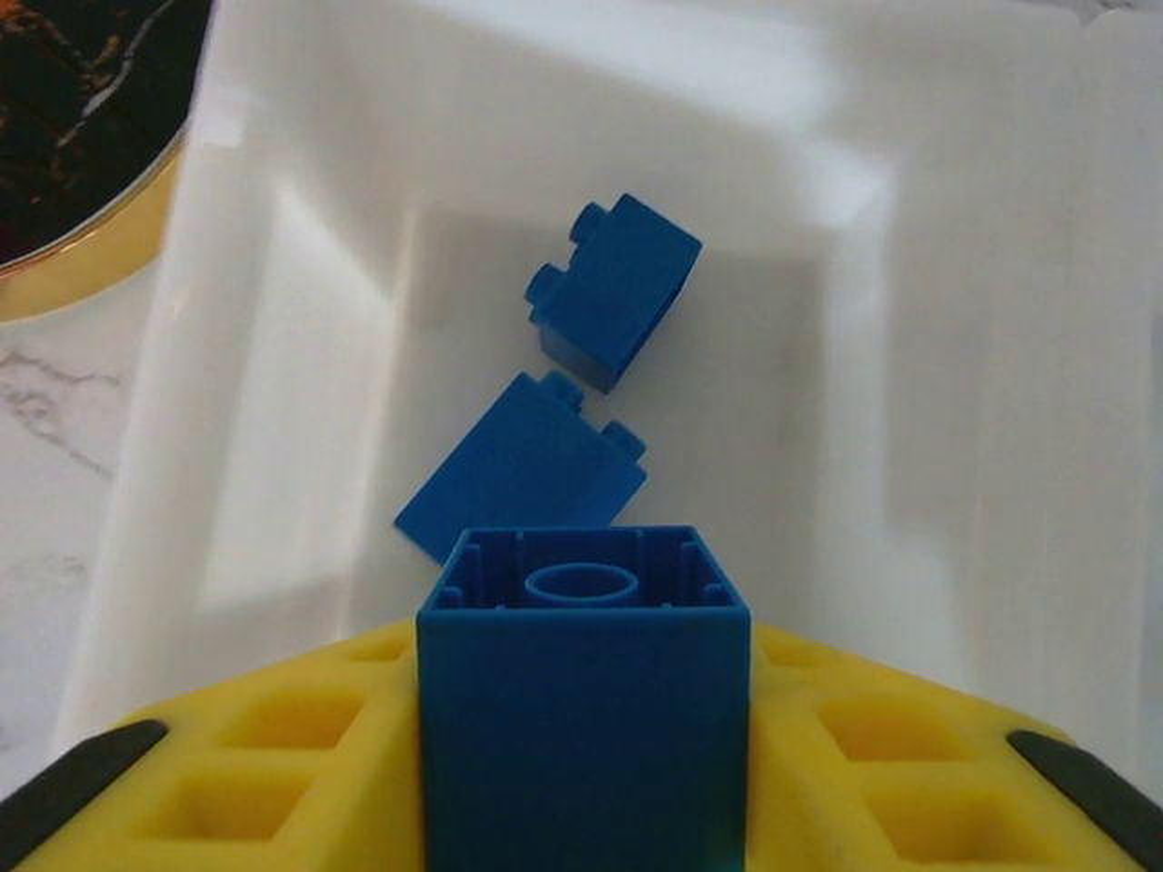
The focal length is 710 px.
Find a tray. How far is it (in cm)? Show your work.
Position in the image: (237, 380)
Opposite edges: (139, 369), (1148, 386)
Span in pixels = √((1148 − 139)² + (386 − 369)²) = 1009 px
Physical span ≈ 13.3 cm
Depth = focal length × physical span / span in pixels = 710 × 13.3 / 1009 = 9.4 cm
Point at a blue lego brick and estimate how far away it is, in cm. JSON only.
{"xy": [582, 725], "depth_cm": 7.1}
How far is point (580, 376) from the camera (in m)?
0.17
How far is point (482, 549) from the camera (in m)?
0.09
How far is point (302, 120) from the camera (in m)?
0.10
